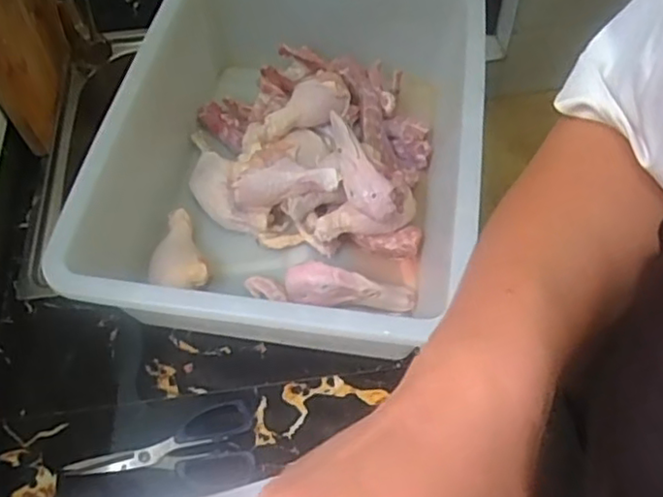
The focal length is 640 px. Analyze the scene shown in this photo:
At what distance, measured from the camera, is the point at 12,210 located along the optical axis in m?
0.774

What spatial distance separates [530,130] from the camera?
1661mm

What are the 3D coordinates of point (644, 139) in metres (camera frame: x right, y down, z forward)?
(0.147, -0.052, 0.306)

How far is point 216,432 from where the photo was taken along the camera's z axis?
63.0 cm

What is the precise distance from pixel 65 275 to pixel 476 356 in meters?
0.428

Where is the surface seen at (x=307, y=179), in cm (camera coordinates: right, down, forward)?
(-2.6, -7.6, 69.4)

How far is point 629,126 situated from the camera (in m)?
0.311

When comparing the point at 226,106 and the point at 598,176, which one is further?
the point at 226,106

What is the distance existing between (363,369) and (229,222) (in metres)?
0.225

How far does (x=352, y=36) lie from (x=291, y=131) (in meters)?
0.213

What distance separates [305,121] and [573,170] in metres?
0.460

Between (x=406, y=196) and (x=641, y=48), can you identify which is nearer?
(x=641, y=48)

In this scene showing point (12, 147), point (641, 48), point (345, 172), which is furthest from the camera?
point (12, 147)

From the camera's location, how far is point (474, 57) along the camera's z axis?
0.638 metres

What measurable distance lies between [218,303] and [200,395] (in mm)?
161

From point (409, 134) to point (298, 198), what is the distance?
0.176 m

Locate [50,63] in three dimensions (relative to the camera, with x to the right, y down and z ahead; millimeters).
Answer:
(-371, -245, 822)

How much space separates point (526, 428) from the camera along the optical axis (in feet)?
0.731

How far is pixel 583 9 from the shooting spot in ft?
4.616

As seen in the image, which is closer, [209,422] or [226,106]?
[209,422]

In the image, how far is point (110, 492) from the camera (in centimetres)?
59.7

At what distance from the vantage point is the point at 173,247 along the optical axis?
0.700 meters

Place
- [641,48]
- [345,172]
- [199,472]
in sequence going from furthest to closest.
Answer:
[345,172]
[199,472]
[641,48]
